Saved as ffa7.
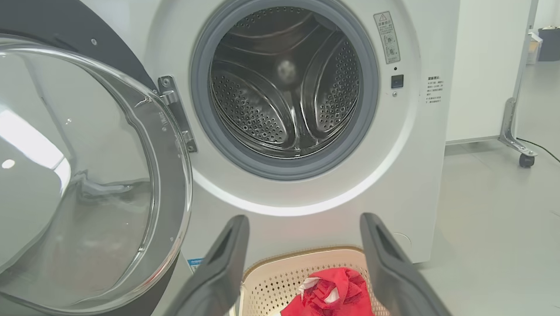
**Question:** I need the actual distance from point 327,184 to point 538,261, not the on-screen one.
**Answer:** 644mm

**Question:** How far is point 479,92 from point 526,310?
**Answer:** 829mm

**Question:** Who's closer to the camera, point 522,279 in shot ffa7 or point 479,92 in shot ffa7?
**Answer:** point 522,279 in shot ffa7

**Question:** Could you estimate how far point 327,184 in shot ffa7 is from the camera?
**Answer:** 610mm

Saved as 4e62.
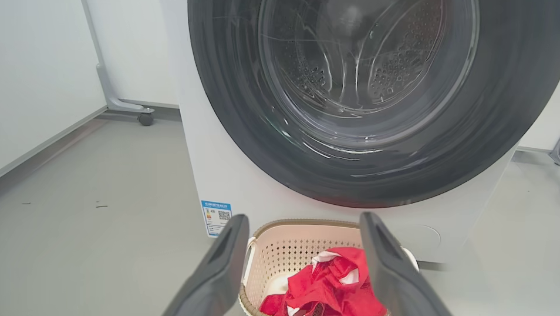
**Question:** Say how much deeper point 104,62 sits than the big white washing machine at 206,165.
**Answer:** 569mm

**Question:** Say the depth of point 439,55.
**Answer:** 430mm

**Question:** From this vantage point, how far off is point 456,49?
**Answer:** 411mm

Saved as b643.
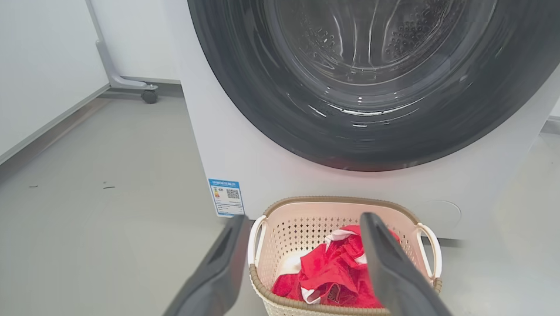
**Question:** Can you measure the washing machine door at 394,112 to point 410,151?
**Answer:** 66mm

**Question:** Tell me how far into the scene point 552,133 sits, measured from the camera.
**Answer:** 1009mm

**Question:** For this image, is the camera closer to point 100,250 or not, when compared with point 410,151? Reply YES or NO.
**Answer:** NO

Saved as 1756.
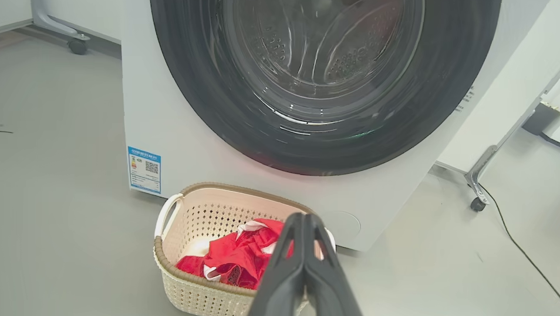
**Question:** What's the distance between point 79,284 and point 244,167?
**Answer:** 342mm

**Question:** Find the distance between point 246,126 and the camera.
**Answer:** 504mm

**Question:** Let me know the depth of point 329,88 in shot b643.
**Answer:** 464mm

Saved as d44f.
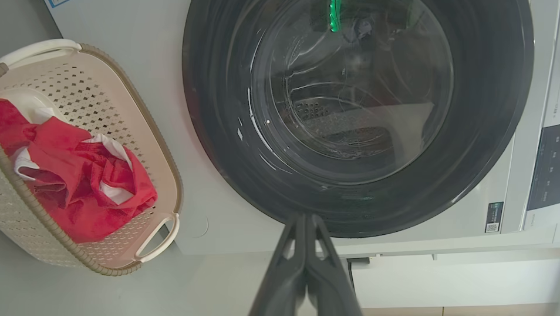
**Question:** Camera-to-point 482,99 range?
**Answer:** 369mm

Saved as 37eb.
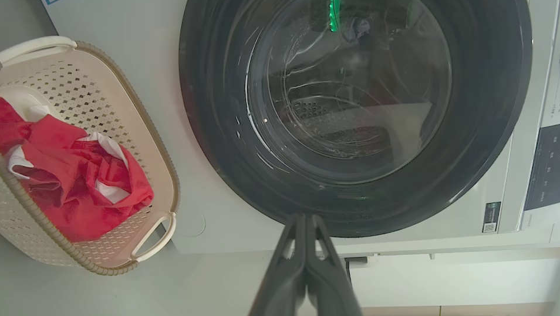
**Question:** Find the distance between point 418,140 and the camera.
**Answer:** 448mm

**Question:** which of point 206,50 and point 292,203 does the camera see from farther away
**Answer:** point 292,203

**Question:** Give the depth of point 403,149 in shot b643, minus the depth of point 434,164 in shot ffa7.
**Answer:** -126mm

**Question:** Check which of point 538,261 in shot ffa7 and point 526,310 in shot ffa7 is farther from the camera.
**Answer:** point 538,261 in shot ffa7

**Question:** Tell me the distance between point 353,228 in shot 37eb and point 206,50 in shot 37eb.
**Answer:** 346mm

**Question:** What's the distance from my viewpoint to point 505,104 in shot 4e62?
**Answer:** 370mm

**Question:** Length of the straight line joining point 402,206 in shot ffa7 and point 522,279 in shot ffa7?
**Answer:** 411mm

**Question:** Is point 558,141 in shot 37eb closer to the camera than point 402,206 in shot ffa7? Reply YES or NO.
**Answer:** YES

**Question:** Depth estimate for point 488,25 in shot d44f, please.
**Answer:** 336mm

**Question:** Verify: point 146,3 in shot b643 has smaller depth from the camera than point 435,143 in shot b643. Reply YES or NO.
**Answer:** NO

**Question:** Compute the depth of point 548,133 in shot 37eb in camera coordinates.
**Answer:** 406mm

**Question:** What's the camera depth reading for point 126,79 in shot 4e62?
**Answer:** 1195mm

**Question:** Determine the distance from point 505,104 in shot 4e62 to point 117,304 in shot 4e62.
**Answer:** 673mm

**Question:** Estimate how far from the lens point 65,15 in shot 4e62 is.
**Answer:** 1000mm

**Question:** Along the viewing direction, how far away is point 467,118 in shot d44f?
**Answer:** 388mm

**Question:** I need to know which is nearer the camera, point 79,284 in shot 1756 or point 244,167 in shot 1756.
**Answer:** point 79,284 in shot 1756

